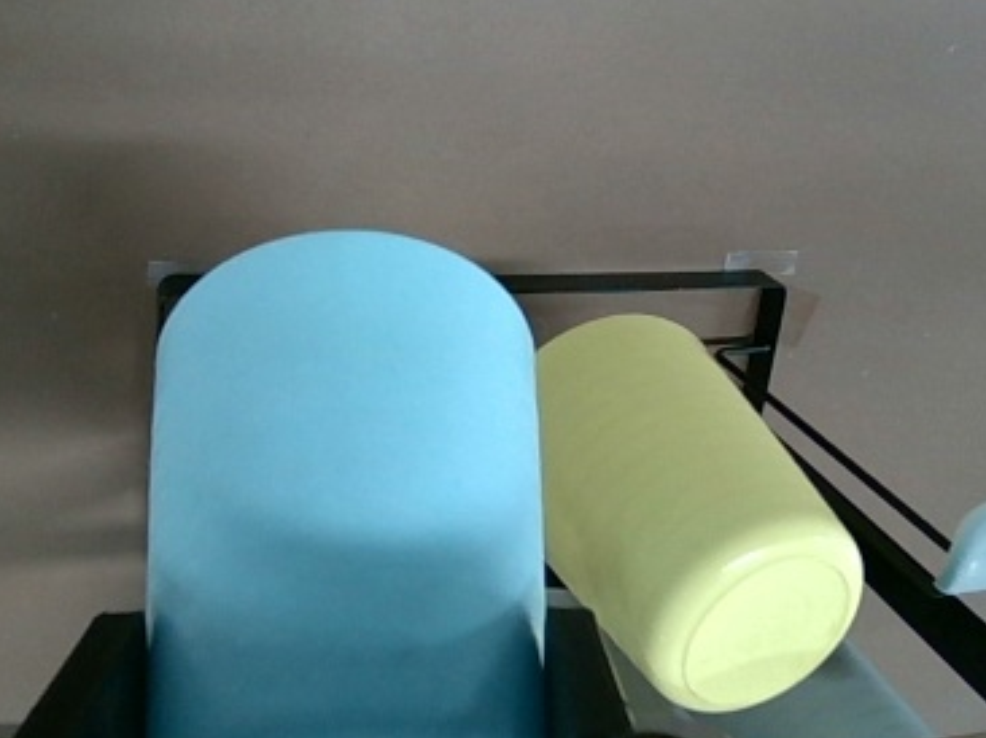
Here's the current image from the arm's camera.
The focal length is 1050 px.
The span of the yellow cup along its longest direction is 10 centimeters.
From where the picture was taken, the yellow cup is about 22 centimeters away.
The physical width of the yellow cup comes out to 6 centimeters.
